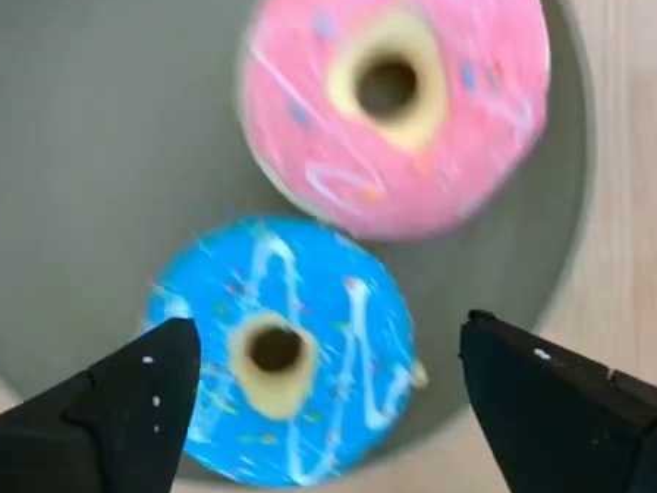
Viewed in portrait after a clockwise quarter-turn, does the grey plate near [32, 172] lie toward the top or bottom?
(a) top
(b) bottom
a
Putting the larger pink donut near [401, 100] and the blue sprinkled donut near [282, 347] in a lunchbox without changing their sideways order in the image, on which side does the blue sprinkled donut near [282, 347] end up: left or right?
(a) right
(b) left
b
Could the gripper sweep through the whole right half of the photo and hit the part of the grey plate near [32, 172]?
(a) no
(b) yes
a
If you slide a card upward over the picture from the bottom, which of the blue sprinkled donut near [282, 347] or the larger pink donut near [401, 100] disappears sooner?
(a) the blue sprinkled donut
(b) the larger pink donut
a
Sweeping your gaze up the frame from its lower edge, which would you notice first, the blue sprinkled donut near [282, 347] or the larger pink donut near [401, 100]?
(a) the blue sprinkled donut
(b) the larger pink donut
a
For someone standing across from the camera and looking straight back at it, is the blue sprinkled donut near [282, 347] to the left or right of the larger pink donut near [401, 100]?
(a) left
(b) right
b
